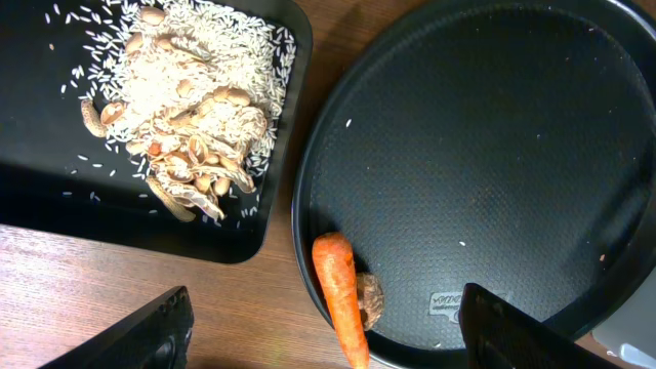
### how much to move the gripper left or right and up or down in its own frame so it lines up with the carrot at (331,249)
Go 0.3 centimeters to the right and 8.9 centimeters down.

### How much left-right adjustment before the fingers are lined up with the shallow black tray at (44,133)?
20.9 centimeters to the left, roughly.

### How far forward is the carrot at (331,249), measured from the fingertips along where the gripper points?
14.3 centimeters.

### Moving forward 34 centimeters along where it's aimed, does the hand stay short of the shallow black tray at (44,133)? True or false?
False.

